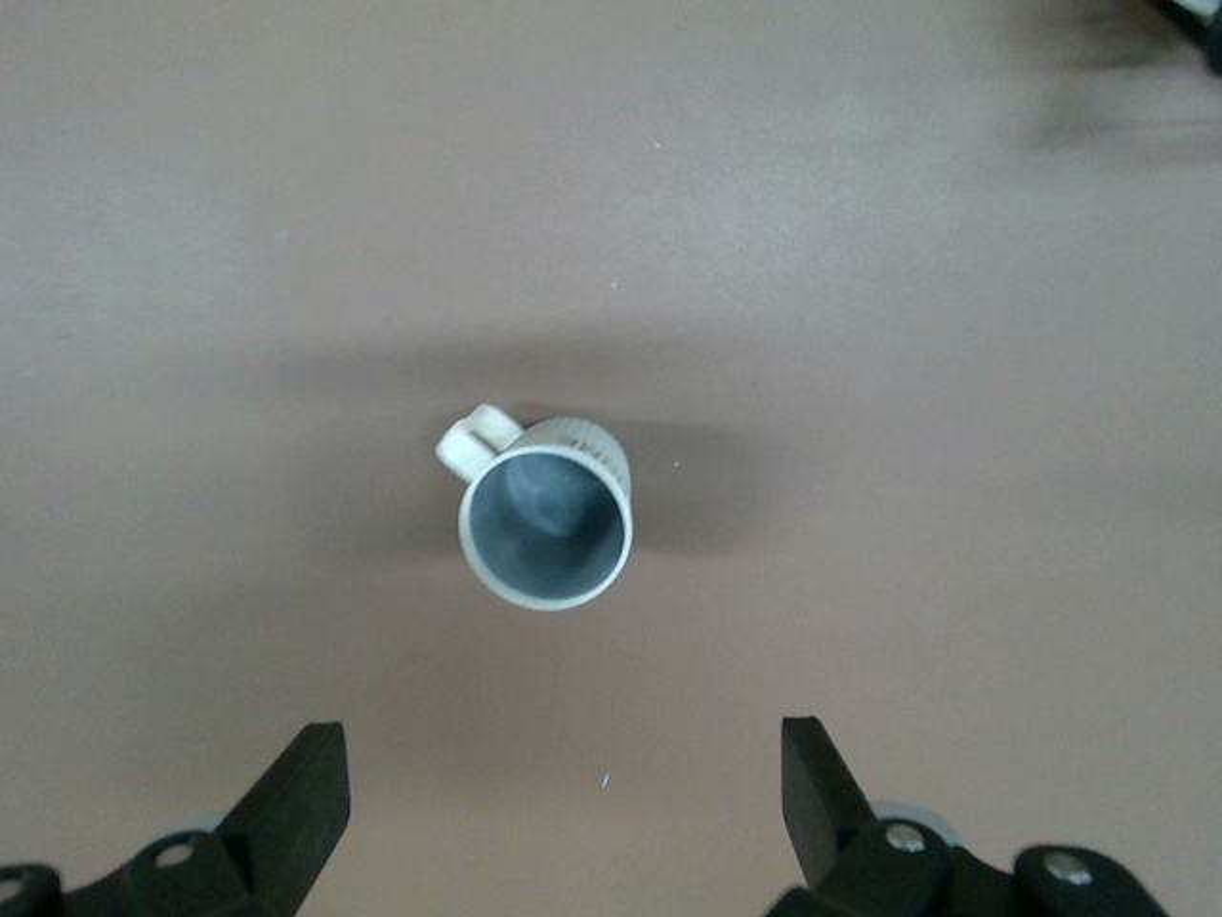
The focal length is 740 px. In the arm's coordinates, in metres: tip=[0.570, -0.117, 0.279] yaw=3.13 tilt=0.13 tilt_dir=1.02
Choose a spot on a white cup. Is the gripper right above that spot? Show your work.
White cup: pixel (545, 514)
Spot straight below the gripper: (617, 490)
Gap right in the image ≈ -0.049 m
Gap up in the image ≈ -0.037 m
Image right, in the arm's axes = (cos(yaw), sin(yaw)) = (cos(3.13), sin(3.13)) = (-1.000, 0.012)
Image up, in the arm's axes = (-sin(yaw), cos(yaw)) = (-0.012, -1.000)
Move = gap right × image right + gap up × image up = -0.049 × (-1.000, 0.012) + (-0.037) × (-0.012, -1.000) = (0.049, 0.036) m
Goal = tip + move = (0.570, -0.117) + (0.049, 0.036) = (0.619, -0.081) m
Distance to move = √(0.049² + 0.036²) = 0.061 m
Lined up (within 0.02 m)? 0.061 ≥ 0.02, so no
